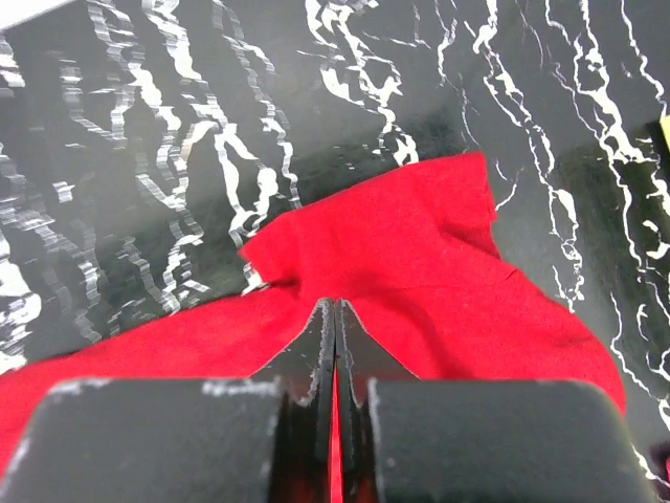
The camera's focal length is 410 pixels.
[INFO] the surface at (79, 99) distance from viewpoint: 31.2 centimeters
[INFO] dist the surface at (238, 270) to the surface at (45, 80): 20.8 centimeters
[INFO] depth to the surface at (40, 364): 32.2 centimeters
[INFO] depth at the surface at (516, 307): 29.7 centimeters
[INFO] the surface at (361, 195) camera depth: 29.5 centimeters
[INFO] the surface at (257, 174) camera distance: 31.1 centimeters
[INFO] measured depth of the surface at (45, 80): 31.2 centimeters
